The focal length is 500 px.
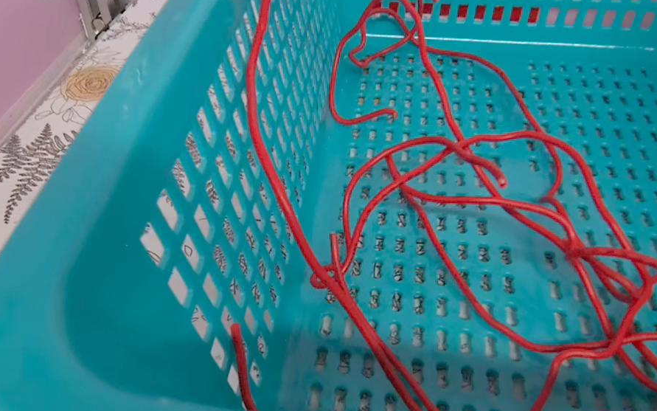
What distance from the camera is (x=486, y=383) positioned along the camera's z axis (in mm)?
177

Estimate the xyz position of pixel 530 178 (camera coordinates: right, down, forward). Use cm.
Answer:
(9.7, -1.0, 25.7)

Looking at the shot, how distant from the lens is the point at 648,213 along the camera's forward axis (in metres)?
0.241

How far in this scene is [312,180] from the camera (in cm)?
24.2

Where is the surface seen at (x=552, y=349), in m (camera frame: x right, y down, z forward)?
(0.081, 0.050, 0.184)

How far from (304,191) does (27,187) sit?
150 millimetres

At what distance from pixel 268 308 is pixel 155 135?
0.081m

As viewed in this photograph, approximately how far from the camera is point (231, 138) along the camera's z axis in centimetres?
15.7

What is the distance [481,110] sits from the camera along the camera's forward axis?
11.70 inches

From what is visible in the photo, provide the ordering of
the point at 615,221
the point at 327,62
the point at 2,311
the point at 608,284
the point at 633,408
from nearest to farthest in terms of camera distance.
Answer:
the point at 2,311 < the point at 633,408 < the point at 608,284 < the point at 615,221 < the point at 327,62

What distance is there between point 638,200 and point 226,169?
202 millimetres

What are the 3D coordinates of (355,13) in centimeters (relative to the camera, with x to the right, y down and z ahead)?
(1.4, -10.9, 34.1)

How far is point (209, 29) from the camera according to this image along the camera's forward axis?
0.148 metres

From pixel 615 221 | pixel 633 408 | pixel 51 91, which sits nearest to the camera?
pixel 633 408

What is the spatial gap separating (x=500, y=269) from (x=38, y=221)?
0.593 feet

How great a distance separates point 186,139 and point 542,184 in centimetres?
18.7

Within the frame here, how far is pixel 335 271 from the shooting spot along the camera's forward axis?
20.6cm

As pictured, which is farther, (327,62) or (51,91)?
(51,91)

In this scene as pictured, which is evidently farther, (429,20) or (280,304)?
(429,20)

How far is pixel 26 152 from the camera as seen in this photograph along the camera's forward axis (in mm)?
276

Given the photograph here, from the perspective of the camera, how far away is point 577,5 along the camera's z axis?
33.3 cm

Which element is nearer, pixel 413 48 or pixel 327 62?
pixel 327 62

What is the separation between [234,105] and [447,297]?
0.362ft
